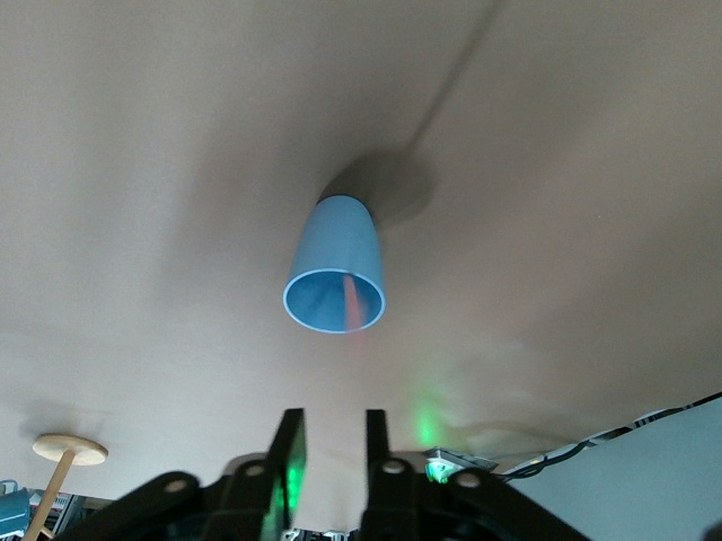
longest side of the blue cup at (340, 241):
11 centimetres.
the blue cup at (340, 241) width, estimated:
7 centimetres.
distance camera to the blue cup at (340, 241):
32 centimetres.
